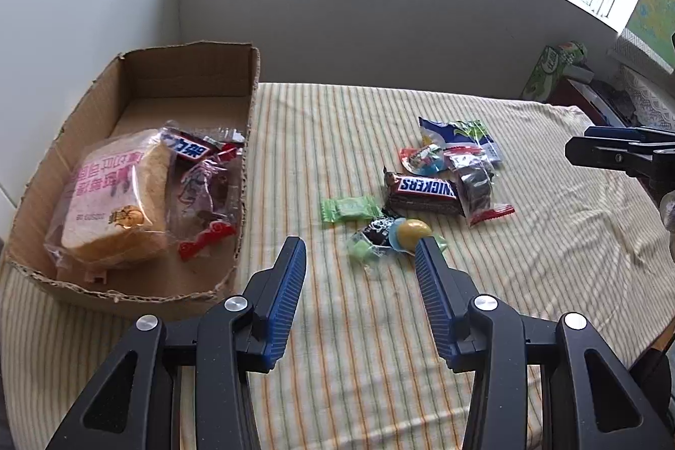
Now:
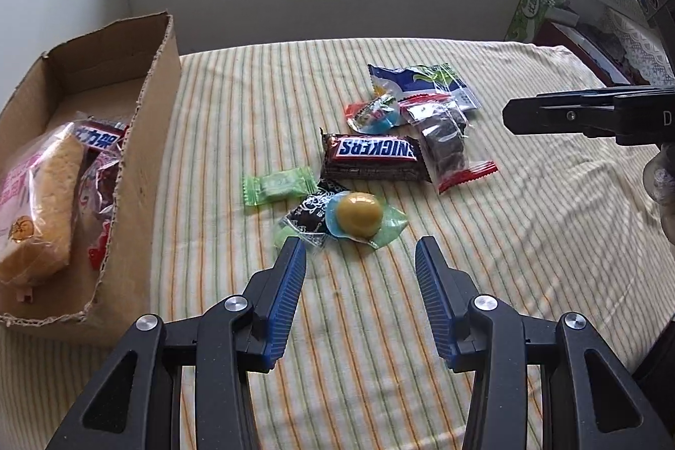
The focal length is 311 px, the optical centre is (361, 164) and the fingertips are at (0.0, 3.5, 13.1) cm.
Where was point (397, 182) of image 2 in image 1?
[439, 215]
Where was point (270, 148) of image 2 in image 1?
[340, 177]
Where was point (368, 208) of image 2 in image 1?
[422, 231]
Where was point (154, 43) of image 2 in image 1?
[234, 69]
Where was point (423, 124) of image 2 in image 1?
[461, 171]
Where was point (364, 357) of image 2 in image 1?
[415, 342]
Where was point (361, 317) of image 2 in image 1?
[413, 313]
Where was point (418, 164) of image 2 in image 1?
[457, 202]
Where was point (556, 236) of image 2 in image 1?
[556, 267]
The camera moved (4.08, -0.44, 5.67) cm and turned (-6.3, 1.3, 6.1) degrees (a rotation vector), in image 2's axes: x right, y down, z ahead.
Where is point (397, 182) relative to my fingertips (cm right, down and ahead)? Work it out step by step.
In image 1: (439, 215)
Lens distortion: too large to triangulate
Estimated depth: about 21.3 cm
Right of the camera = (x - centre x) * depth / focal length = (397 - 361) * 21.3 / 311 = 2.5 cm
Down from the camera = (y - centre y) * depth / focal length = (182 - 164) * 21.3 / 311 = 1.2 cm
From the fingertips = (right, down, depth) - fingertips = (2.5, 1.2, 21.3) - (0.0, 3.5, 13.1) = (2.5, -2.3, 8.2) cm
Between the fingers? no
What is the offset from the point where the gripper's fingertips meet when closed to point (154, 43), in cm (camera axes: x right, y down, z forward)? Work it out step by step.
In image 1: (234, 69)
Lens distortion: too large to triangulate
Estimated depth: about 22.6 cm
Right of the camera: about -19.2 cm
Down from the camera: about -11.2 cm
From the fingertips = (right, down, depth) - fingertips = (-19.2, -11.2, 22.6) - (0.0, 3.5, 13.1) = (-19.2, -14.7, 9.5) cm
Between the fingers? no
